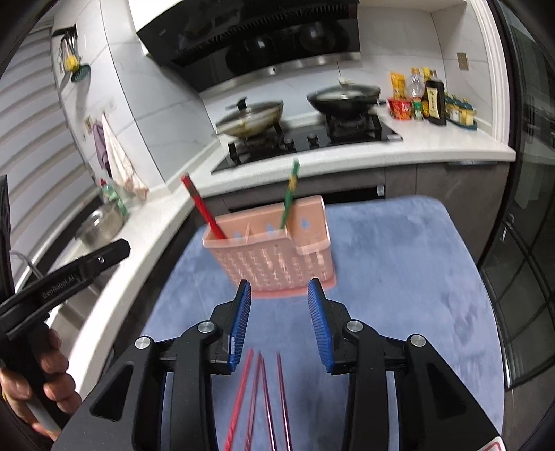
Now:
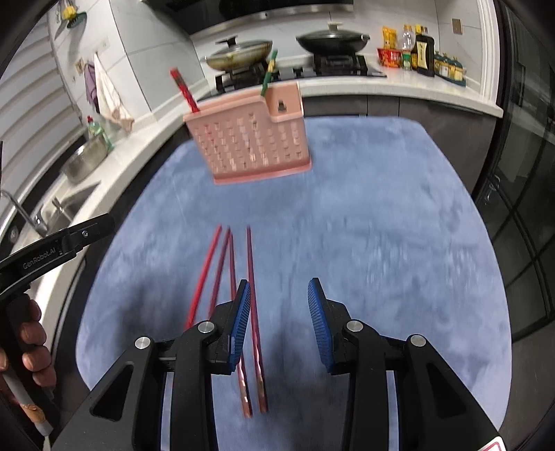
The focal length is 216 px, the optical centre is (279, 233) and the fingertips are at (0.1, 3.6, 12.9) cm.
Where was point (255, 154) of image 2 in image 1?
[280, 277]
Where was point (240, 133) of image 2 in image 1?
[265, 261]
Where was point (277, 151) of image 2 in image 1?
[302, 272]
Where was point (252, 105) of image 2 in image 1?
[277, 240]
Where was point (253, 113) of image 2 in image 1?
[278, 245]
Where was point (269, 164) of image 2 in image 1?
[294, 283]
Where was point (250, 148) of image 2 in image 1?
[275, 273]
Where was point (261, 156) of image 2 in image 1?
[285, 278]
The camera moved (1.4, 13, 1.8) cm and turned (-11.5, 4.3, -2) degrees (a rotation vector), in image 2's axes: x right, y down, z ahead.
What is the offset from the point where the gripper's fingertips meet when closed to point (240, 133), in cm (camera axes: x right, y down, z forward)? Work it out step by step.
Same point in image 1: (265, 261)
Lens distortion: too large to triangulate
Depth ≈ 30.1 cm
Right of the camera ≈ -5.9 cm
Down from the camera ≈ -15.3 cm
From the fingertips = (right, down, depth) - fingertips = (-5.9, -15.3, 30.1) - (0.1, 3.6, 12.9) = (-6.0, -18.9, 17.2) cm
Between the fingers? no
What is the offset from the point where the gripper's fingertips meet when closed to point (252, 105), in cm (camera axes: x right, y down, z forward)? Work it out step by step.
Same point in image 1: (277, 240)
Lens distortion: too large to triangulate
Depth ≈ 26.4 cm
Right of the camera ≈ -3.7 cm
Down from the camera ≈ -17.9 cm
From the fingertips = (right, down, depth) - fingertips = (-3.7, -17.9, 26.4) - (0.1, 3.6, 12.9) = (-3.8, -21.5, 13.5) cm
Between the fingers? no
